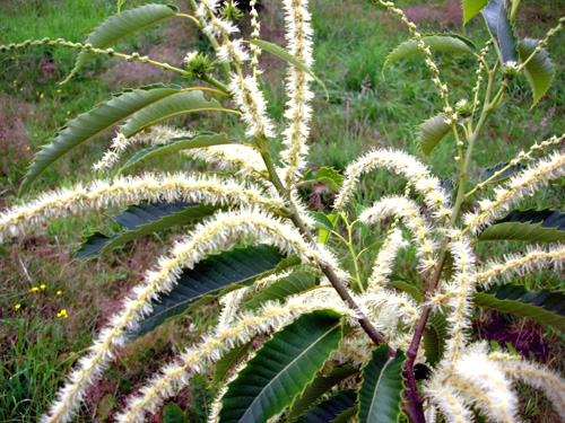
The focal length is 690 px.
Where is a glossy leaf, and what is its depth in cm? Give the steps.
Pixel: (95, 125)
Edge pixels: (19, 188), (179, 86)
Size in pixels = sqrt((179 - 19)^2 + (188 - 86)^2) = 190 px
Physical size ≈ 15.0 cm
Distance = focal length * physical size / size in pixels = 690 * 15.0 / 190 = 54.5 cm
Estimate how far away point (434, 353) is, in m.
0.677
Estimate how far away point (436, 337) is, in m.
0.679
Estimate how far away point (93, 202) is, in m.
0.559
